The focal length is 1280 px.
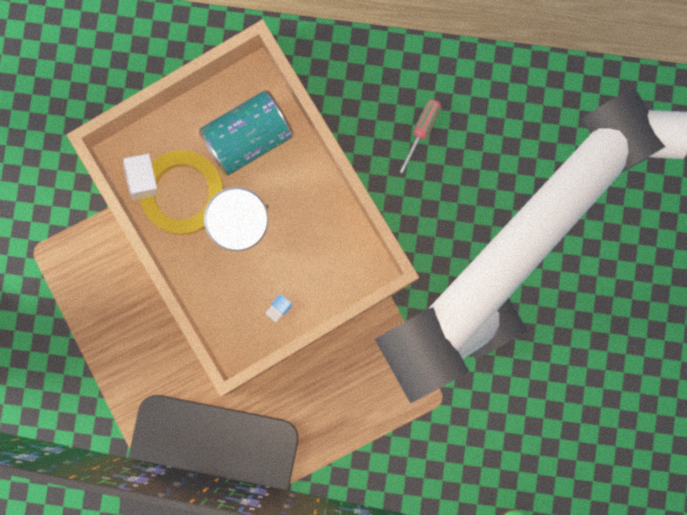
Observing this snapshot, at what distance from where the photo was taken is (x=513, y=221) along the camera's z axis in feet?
4.755

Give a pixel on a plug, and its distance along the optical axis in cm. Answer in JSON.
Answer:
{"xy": [278, 308], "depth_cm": 172.6}

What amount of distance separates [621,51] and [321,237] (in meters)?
1.152

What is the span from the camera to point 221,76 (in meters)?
1.766

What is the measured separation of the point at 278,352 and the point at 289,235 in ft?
0.576

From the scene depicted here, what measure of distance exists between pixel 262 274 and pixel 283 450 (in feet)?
0.784

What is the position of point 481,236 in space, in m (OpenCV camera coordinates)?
(0.188, -0.029, 1.749)

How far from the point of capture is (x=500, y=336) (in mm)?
1522

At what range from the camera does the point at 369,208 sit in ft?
5.503

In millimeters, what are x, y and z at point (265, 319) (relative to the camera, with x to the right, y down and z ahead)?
(-105, 84, 1738)

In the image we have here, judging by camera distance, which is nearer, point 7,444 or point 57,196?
point 7,444

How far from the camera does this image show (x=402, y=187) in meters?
1.755

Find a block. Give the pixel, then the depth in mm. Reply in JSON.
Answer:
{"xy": [140, 177], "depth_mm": 1682}

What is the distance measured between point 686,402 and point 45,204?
0.913 m

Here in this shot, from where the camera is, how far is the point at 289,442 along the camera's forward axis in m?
1.716

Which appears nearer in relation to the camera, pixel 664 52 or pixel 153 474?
pixel 153 474

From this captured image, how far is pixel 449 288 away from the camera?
1.413m

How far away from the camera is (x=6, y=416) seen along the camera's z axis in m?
1.731
